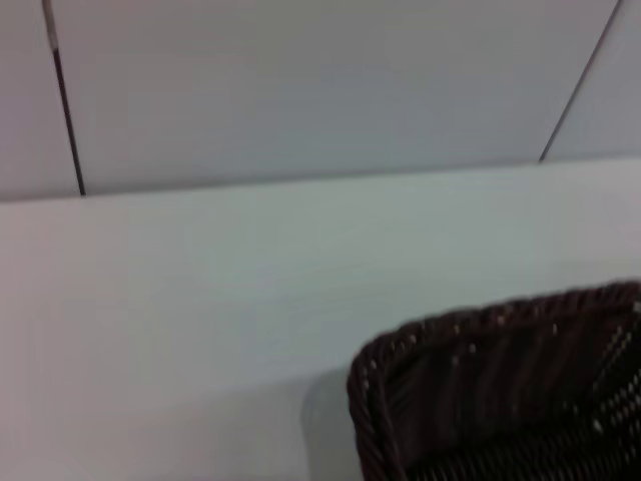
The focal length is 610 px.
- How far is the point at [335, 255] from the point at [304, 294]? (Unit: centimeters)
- About 4.5cm.
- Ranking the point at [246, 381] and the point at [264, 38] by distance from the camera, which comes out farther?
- The point at [264, 38].
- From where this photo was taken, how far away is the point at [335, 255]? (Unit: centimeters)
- About 44.2cm.
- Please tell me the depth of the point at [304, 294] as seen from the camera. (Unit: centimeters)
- About 41.2cm.
